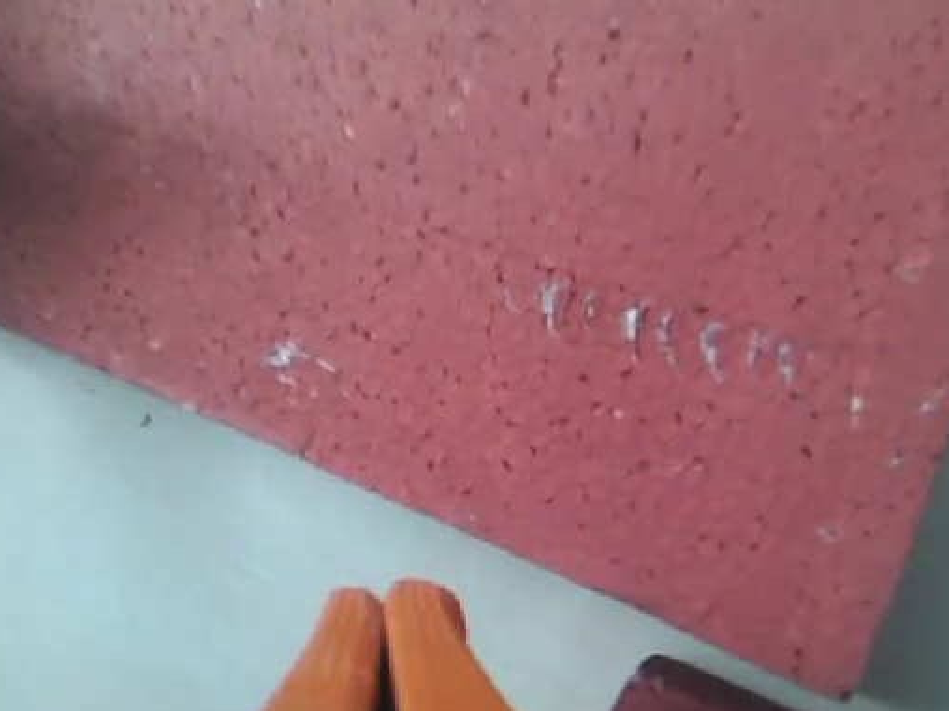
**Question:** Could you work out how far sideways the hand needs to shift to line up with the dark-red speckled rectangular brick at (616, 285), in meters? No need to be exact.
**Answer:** Right by 0.04 m.

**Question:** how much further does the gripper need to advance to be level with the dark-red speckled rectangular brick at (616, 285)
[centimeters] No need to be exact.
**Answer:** 5 cm.

